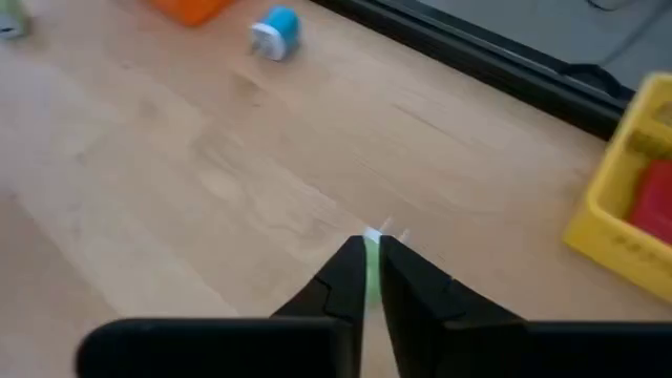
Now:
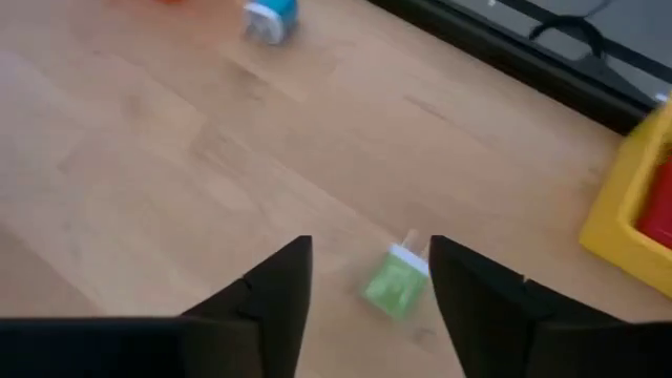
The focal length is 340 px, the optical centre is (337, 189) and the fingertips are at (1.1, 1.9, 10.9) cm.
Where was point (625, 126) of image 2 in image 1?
[607, 131]
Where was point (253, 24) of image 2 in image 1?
[258, 41]
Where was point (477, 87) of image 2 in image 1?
[465, 98]
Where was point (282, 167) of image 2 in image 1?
[276, 165]
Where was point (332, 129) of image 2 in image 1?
[325, 133]
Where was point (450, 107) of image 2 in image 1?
[439, 115]
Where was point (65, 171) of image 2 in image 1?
[80, 161]
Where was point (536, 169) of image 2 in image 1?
[520, 171]
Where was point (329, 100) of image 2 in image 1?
[323, 107]
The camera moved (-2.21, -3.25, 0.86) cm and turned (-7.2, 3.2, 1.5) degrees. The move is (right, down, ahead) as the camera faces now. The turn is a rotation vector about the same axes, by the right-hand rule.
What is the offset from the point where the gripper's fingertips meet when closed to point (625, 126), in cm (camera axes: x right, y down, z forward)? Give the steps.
Same point in image 1: (607, 131)
Lens distortion: small
With the camera's turn undone = (607, 131) rotated by (7.2, -3.2, -1.5) degrees = (583, 82)
Disparity in y = 82 - 126 = -44 px
Pixels from centre = 82 - 189 = -107 px
Depth = (focal length · move down - pixels from centre · move ahead) / disparity = (340 · (-3.25) - (-107) · 0.86) / (-44) = (-1105 - (-92.02)) / (-44) = -1012.98 / (-44) = 23.0 cm
Right of the camera ≈ 19.8 cm
Down from the camera ≈ -4.3 cm
Offset = (right, down, depth) - fingertips = (19.8, -4.3, 23.0) - (1.1, 1.9, 10.9) = (18.7, -6.2, 12.1) cm
Between the fingers? no
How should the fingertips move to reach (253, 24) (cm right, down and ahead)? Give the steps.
Same point in image 1: (258, 41)
Lens distortion: small
With the camera's turn undone = (258, 41) rotated by (7.2, -3.2, -1.5) degrees = (227, -13)
Disparity in y = -13 - 24 = -37 px
Pixels from centre = -13 - 189 = -202 px
Depth = (focal length · move down - pixels from centre · move ahead) / disparity = (340 · (-3.25) - (-202) · 0.86) / (-37) = (-1105 - (-173.72)) / (-37) = -931.28 / (-37) = 25.2 cm
Right of the camera ≈ -6.2 cm
Down from the camera ≈ -12.4 cm
Offset = (right, down, depth) - fingertips = (-6.2, -12.4, 25.2) - (1.1, 1.9, 10.9) = (-7.3, -14.3, 14.3) cm
Between the fingers? no
